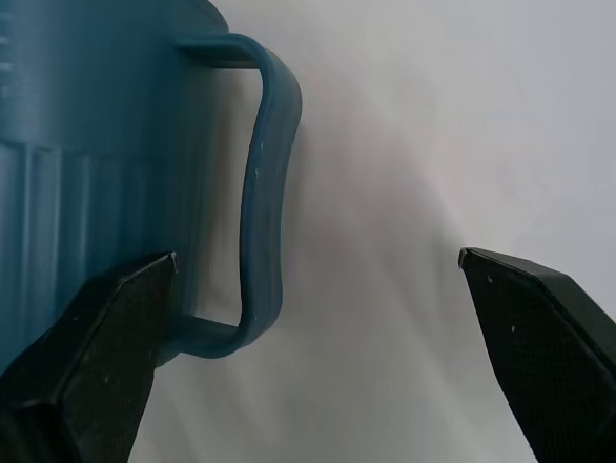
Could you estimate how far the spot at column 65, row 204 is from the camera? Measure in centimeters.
8.5 cm.
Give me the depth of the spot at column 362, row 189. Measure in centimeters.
14.1 cm.
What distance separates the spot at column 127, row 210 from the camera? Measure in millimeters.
89 mm.
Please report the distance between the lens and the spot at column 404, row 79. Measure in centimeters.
13.6 cm.
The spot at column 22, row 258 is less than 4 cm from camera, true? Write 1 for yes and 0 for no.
0
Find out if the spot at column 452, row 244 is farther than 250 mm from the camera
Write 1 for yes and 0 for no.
0
